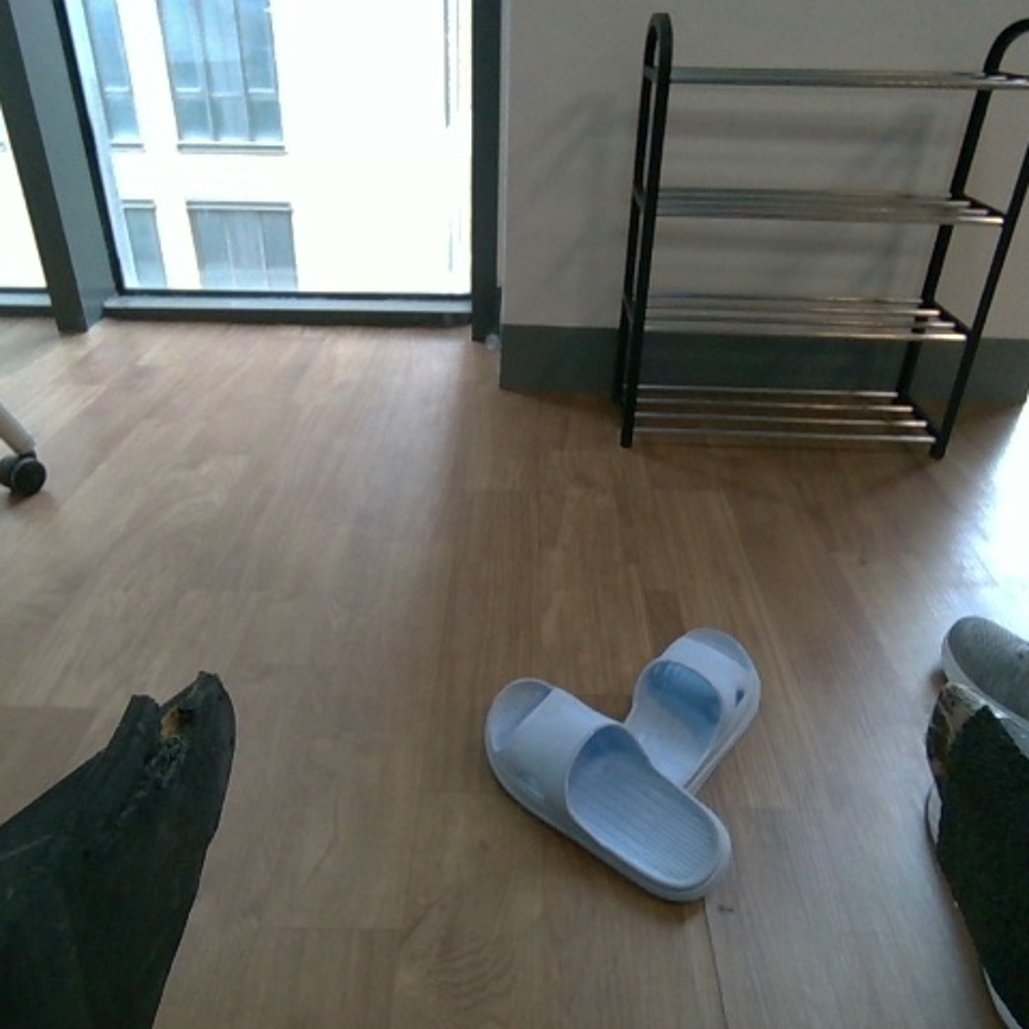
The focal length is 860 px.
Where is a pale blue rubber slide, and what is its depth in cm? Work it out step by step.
Location: (567, 762)
Edge pixels: (490, 710), (726, 870)
Span in pixels = √((726 - 490)² + (870 - 710)²) = 285 px
True span ≈ 22.8 cm
Depth = focal length × true span / span in pixels = 860 × 22.8 / 285 = 68.8 cm
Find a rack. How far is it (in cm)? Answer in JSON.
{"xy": [875, 416], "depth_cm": 136.4}
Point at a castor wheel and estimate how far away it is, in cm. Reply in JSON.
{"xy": [18, 470], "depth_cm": 115.1}
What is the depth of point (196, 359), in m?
1.602
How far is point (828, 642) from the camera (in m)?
0.886
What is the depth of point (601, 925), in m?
0.631
